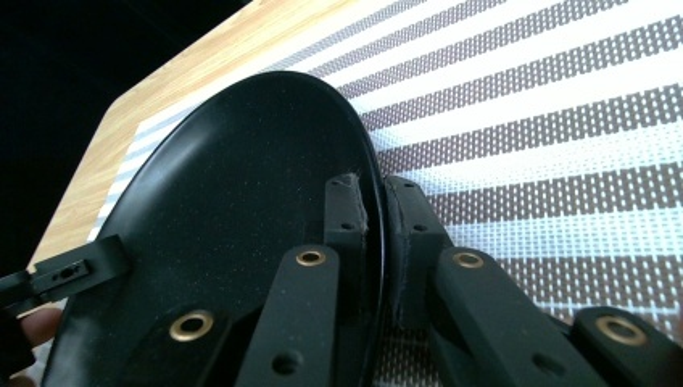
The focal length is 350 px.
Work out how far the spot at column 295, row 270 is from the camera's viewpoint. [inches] 2.7 inches
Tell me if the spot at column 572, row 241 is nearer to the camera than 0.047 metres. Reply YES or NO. NO
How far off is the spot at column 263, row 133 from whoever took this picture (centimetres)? 18.4 centimetres
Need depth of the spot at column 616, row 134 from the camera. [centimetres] 9.3 centimetres
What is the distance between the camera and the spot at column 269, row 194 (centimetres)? 16.7 centimetres
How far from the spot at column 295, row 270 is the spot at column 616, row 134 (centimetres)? 9.1 centimetres
